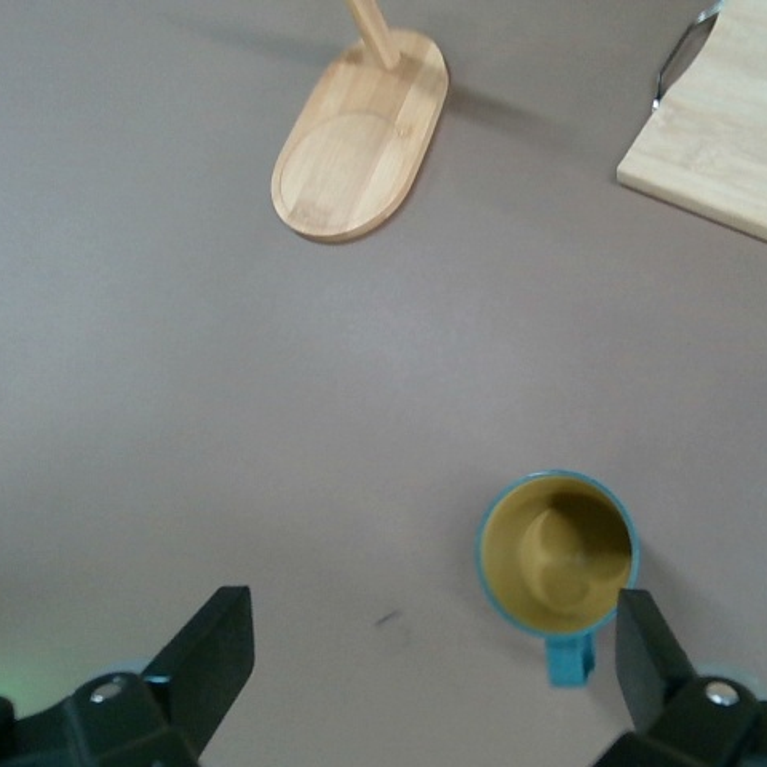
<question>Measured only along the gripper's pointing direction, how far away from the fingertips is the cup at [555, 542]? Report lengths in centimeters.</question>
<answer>Measured along the approach axis, the fingertips are short of the cup at [555, 542] by 23.2 cm.</answer>
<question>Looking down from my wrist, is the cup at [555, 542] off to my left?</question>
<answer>no</answer>
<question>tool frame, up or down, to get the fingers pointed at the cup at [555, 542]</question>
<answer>In the end effector's frame, the vertical direction toward the cup at [555, 542] is down.</answer>
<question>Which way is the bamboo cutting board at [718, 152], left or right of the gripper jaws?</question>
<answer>Horizontally, the bamboo cutting board at [718, 152] is offset from the gripper to the right.</answer>
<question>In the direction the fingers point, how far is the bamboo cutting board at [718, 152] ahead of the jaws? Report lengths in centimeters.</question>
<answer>The forward offset of the bamboo cutting board at [718, 152] from the gripper's fingertips along the tool axis is 29.6 cm.</answer>
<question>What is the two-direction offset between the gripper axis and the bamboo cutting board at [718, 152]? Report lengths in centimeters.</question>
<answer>The in-plane displacement from the gripper axis to the bamboo cutting board at [718, 152] amounts to 18.5 cm to the right and 20.7 cm up.</answer>
